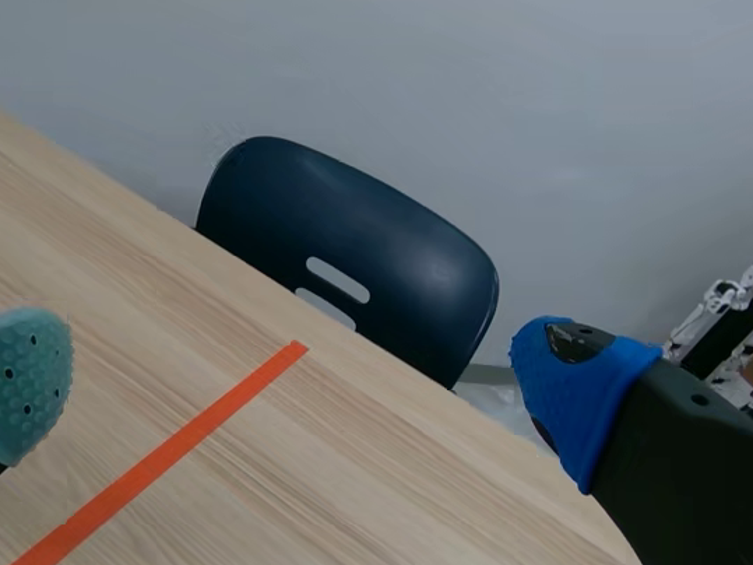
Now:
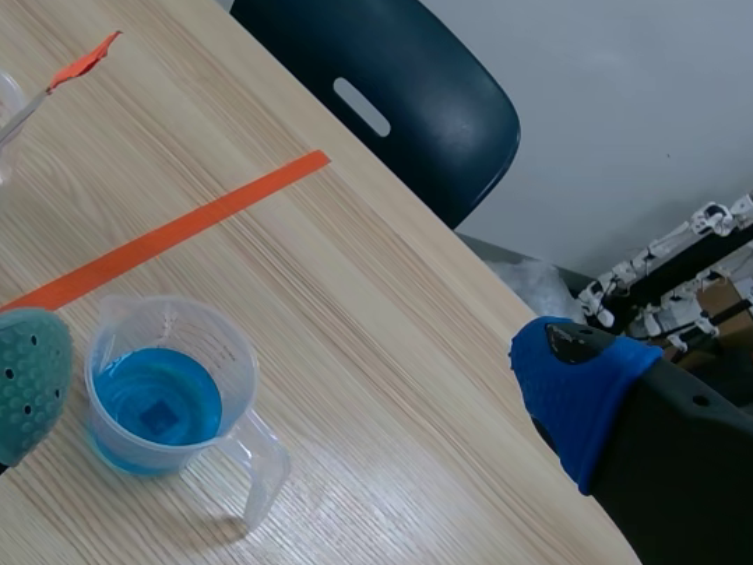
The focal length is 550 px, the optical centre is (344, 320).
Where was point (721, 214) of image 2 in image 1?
[733, 290]
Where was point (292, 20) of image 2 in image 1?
[254, 217]
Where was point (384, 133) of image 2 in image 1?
[365, 300]
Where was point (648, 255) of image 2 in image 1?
[673, 345]
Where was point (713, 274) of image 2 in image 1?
[748, 348]
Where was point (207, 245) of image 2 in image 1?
[183, 478]
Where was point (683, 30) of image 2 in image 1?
[632, 137]
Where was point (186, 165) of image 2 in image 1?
[155, 392]
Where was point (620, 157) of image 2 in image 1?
[612, 258]
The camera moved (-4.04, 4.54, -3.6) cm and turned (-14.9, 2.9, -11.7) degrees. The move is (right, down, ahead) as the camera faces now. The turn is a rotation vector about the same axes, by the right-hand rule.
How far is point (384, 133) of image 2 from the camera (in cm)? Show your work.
Match in image 1: (365, 300)
Lens distortion: small
Corrected for the turn = (365, 300) rotated by (14.9, -2.9, 11.7) degrees = (356, 155)
Parallax in x = 356 − 384 = -28 px
Pixels from centre = 356 − 344 = 12 px
Depth = (focal length × move right − pixels from centre × move ahead) ÷ parallax = (550 × (-4.04) − 12 × (-3.6)) ÷ (-28) = (-2222 − (-43.2)) ÷ (-28) = -2178.8 ÷ (-28) = 77.8 cm
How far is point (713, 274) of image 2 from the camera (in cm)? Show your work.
Match in image 1: (748, 348)
Lens distortion: too large to triangulate
Estimated depth ≈ 204.3 cm
